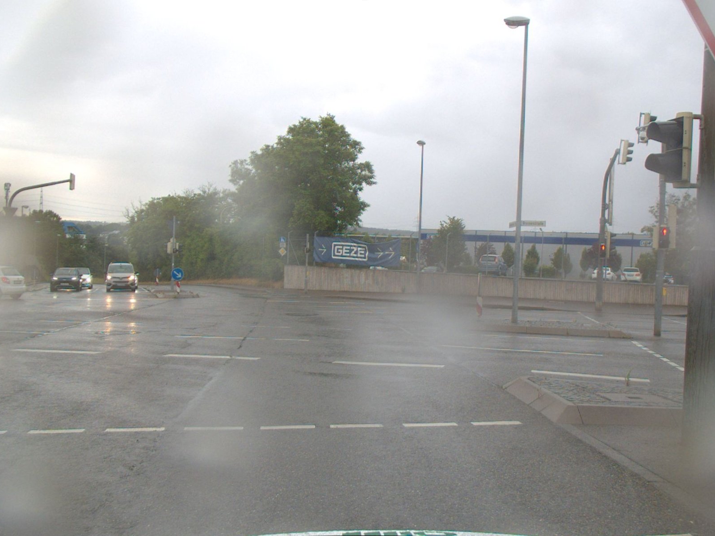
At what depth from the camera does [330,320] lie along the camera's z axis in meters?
21.4

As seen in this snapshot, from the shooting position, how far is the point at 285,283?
154 feet

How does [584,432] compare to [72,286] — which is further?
[72,286]

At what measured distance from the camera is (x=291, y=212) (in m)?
51.7

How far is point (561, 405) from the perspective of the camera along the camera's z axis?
7599mm

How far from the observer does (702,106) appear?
6.34 metres

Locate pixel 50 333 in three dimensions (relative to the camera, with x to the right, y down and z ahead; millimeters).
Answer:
(-7192, 1473, 16933)

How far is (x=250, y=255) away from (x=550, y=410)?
185 feet

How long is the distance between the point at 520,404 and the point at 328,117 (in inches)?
1697

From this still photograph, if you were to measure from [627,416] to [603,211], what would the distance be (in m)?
25.4

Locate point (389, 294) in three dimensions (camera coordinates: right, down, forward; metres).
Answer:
(1.73, 1.36, 38.67)

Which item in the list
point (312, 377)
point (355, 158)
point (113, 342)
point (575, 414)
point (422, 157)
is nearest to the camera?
point (575, 414)

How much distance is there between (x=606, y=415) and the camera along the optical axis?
24.2ft

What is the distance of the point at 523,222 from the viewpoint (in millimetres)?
19866

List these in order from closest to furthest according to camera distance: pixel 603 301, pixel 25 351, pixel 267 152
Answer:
pixel 25 351 → pixel 603 301 → pixel 267 152

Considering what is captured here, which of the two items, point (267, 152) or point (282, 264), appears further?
point (267, 152)

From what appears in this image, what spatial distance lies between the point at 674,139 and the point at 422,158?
33.1 meters

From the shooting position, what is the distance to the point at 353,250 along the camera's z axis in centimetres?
4311

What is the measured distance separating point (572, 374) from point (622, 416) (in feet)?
11.5

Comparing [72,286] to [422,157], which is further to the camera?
[72,286]

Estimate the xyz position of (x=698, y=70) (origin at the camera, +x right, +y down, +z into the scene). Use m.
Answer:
(2.99, -1.65, 6.29)

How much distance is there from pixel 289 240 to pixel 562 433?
40880mm

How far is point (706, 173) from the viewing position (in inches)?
242
